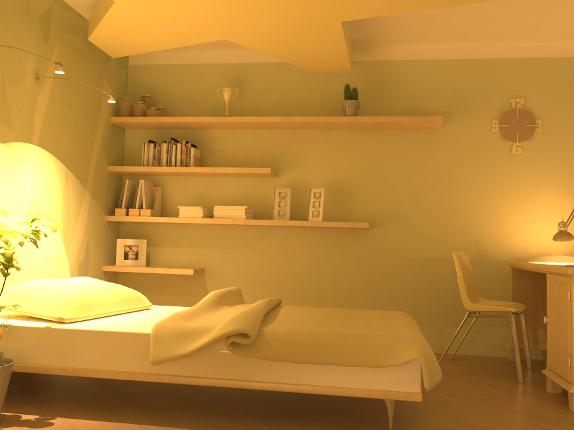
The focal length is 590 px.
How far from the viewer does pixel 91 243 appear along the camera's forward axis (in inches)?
175

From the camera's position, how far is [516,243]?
4518mm

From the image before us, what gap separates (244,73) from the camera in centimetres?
488

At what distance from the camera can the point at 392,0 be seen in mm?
3224

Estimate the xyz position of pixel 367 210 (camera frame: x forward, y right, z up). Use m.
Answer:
(4.68, 0.64, 0.03)

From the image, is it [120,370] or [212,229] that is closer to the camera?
[120,370]

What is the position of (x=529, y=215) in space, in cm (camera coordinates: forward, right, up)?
(452, 185, -1)

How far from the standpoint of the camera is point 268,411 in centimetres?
282

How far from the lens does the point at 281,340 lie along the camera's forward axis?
2.49m

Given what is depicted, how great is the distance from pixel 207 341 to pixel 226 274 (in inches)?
93.5

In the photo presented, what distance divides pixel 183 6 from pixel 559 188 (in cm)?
307

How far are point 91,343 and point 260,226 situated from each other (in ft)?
7.54

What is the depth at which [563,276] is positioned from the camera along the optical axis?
3.17 metres

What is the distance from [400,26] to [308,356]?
2.75 meters

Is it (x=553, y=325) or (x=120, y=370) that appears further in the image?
(x=553, y=325)

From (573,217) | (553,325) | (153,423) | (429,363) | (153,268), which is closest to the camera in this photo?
(429,363)

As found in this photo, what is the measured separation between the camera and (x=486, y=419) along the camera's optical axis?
2.84 meters

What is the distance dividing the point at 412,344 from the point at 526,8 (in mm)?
2624

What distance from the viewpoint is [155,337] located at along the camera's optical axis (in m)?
2.56

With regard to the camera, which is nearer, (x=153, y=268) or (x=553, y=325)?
(x=553, y=325)

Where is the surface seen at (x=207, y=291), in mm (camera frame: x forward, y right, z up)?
(4822, -653, -627)

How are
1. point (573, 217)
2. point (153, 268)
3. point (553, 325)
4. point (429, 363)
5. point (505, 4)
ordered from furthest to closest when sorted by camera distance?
point (153, 268) > point (573, 217) > point (505, 4) > point (553, 325) > point (429, 363)

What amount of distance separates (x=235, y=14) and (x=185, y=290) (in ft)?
7.69
